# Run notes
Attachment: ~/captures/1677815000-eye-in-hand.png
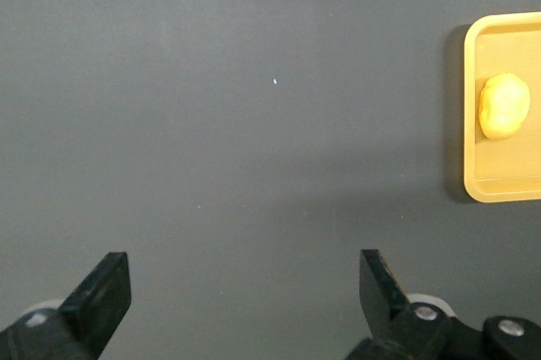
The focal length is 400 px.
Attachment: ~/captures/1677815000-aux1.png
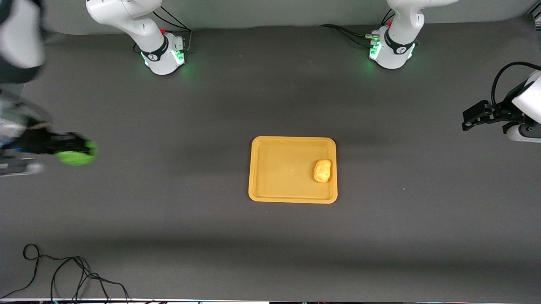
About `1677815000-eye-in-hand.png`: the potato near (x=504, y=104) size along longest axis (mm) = 86
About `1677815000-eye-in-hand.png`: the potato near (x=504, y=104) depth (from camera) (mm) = 509
